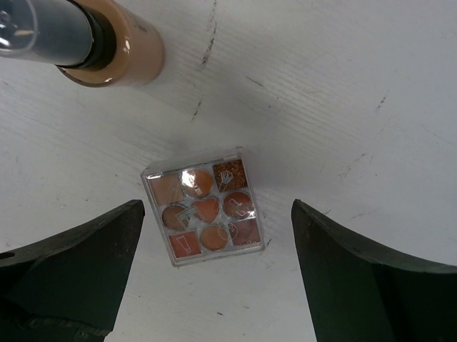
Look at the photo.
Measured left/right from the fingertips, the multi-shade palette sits 1.0 cm to the left.
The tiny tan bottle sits 9.0 cm from the gripper's fingertips.
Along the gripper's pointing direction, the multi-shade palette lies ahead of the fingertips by 1.8 cm.
